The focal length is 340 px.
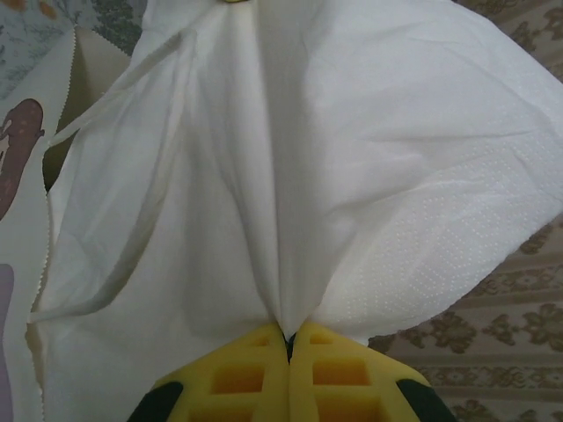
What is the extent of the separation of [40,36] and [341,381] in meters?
0.541

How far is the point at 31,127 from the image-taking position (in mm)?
161

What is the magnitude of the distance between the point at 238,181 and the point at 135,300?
55 millimetres

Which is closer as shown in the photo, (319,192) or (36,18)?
(319,192)

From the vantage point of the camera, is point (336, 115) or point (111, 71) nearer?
point (336, 115)

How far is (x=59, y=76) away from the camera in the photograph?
163 millimetres

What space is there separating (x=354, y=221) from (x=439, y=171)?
3.2cm

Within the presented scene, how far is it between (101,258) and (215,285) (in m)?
0.046

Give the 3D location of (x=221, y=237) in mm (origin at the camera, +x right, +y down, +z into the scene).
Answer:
(-19, 8, 105)

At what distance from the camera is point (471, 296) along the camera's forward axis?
554 millimetres

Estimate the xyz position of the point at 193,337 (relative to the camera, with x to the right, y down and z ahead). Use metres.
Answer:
(-0.029, 0.040, 0.109)

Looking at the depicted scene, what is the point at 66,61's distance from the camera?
16.4 cm

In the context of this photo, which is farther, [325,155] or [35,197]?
[35,197]

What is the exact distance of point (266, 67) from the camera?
114 mm

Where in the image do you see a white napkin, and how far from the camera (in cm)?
[352,158], 10.1 cm

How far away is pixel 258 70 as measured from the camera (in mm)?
115

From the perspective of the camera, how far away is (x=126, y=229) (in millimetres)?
119

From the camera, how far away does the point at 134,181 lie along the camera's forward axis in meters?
0.121
